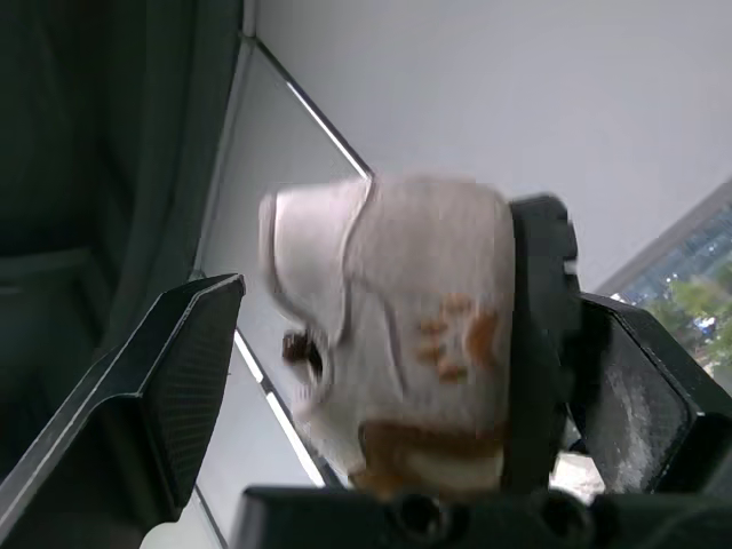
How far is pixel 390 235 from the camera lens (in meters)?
0.08

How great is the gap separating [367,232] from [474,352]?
0.095ft

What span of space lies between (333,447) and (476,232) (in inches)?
1.96

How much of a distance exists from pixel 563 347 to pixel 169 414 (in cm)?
6.7

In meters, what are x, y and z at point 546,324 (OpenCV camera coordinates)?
(0.031, 0.009, 0.077)

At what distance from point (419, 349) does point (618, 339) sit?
3.5 centimetres

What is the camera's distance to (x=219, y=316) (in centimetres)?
9.5

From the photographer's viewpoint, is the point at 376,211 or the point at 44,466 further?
the point at 376,211

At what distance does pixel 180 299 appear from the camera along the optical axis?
0.08m

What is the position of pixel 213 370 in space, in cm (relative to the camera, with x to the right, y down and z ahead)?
(-3.1, 1.9, 8.9)

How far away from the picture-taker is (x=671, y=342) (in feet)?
0.24

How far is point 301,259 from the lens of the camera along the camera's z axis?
86 mm

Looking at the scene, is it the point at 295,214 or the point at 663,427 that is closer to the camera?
the point at 663,427

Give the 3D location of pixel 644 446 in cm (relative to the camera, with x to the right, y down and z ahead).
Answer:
(4.4, 2.7, 7.0)

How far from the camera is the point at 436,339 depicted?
0.08 metres

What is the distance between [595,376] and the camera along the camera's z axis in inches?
3.31

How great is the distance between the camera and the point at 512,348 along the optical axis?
0.08 meters

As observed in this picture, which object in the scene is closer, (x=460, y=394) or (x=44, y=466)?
(x=44, y=466)

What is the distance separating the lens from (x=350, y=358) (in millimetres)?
82

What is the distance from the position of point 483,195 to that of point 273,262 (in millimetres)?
42

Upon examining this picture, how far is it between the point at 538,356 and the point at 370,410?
0.03 metres
